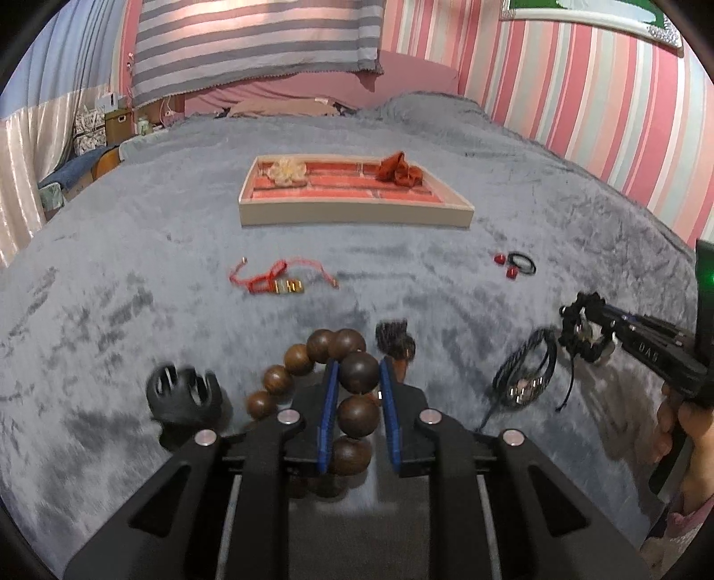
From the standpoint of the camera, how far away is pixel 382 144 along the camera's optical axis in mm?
808

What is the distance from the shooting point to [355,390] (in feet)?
0.359

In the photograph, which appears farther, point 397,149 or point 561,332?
point 397,149

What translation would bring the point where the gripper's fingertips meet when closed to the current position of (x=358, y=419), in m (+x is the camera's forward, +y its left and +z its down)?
(-0.031, 0.000, 0.015)

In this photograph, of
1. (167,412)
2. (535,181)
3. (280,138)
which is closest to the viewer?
(167,412)

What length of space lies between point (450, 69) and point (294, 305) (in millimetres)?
2342

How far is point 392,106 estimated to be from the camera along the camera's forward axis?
140.9cm

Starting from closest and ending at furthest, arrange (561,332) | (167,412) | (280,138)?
(167,412), (561,332), (280,138)

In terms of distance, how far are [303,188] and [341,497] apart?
432 mm

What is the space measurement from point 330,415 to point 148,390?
117mm

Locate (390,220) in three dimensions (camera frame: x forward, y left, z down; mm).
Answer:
(356, -43, -96)

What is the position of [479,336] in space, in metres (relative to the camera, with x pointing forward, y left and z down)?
(0.223, -0.107, 0.039)

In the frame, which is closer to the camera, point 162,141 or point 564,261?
point 564,261

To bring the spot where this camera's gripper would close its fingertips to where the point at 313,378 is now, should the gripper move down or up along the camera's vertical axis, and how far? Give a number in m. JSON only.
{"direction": "down", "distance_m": 0.021}

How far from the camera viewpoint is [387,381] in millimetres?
98

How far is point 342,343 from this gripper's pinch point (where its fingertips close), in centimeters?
1.4

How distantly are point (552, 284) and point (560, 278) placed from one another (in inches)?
1.40

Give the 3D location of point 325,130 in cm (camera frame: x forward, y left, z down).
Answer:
(92.0, 12.5, -62.2)

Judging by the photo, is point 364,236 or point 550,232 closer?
point 364,236

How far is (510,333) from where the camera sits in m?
0.234

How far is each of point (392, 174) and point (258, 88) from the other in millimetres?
1590

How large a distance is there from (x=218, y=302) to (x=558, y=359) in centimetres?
32.7

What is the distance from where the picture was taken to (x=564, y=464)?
0.134 metres

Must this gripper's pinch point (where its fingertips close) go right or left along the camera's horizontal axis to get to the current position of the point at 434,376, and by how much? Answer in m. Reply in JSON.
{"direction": "right", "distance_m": 0.056}

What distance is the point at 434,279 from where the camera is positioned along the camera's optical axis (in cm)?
27.6

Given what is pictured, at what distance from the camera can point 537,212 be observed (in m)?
0.507

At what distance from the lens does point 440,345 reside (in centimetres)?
20.8
